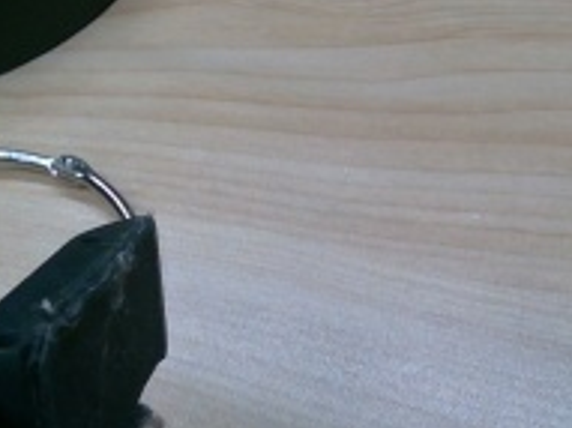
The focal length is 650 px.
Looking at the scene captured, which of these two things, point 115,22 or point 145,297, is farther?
point 115,22

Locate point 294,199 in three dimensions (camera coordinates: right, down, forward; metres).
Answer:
(0.003, -0.004, 0.161)

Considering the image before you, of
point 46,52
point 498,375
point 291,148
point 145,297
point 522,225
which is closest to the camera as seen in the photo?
point 145,297

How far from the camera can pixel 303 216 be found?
6.20 inches

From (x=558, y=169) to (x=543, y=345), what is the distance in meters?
0.050

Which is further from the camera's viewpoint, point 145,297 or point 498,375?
point 498,375

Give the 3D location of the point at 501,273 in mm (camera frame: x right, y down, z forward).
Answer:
(49, 14, 142)

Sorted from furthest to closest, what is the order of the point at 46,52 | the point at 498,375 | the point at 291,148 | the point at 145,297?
the point at 46,52
the point at 291,148
the point at 498,375
the point at 145,297

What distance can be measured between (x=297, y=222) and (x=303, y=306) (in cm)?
2.3

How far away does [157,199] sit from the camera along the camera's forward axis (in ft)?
0.543

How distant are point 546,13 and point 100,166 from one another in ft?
0.460

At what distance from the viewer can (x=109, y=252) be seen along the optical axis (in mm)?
87

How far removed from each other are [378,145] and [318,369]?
65mm

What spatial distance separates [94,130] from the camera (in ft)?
0.598

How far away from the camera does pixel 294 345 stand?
0.137m

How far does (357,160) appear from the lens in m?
0.167

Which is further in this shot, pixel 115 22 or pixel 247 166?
pixel 115 22

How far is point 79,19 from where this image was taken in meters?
0.207

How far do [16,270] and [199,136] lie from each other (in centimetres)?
5.6

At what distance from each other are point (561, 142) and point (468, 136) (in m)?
0.024

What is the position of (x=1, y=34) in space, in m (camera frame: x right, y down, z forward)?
(-0.078, -0.050, 0.190)

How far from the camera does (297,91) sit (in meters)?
0.185

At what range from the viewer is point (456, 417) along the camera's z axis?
4.86 inches
